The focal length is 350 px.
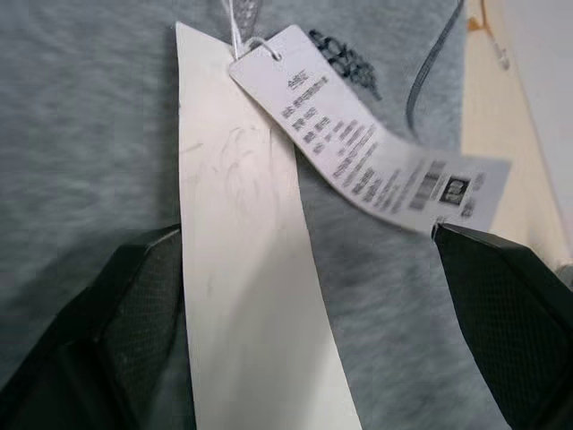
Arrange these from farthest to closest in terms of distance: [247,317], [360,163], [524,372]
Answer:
[360,163], [247,317], [524,372]

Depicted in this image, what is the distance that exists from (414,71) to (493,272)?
0.485 feet

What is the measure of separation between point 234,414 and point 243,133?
0.256 feet

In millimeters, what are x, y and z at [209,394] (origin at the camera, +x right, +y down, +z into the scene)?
(-17, 41, 81)

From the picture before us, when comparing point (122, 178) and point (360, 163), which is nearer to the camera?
point (122, 178)

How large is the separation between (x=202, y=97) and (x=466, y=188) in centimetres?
9.7

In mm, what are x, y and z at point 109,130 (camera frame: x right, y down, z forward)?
(-47, -23, 95)

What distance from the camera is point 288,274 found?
0.338 feet

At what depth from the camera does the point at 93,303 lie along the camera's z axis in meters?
0.060

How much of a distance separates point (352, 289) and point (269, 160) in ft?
0.164

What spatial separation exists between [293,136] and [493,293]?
0.075m

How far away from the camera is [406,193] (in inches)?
5.31

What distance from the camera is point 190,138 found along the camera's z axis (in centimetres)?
10.0

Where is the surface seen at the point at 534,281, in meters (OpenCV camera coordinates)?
(0.046, 0.012, 0.064)

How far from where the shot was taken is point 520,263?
0.228 feet

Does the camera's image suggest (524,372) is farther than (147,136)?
No

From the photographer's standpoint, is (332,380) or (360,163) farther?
(360,163)

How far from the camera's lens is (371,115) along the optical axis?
0.494 feet

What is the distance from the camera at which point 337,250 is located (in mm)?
118

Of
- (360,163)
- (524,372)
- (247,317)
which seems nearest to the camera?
(524,372)

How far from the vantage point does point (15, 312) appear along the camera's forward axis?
74 mm

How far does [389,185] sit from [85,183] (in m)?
0.104

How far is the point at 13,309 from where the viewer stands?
0.243 feet
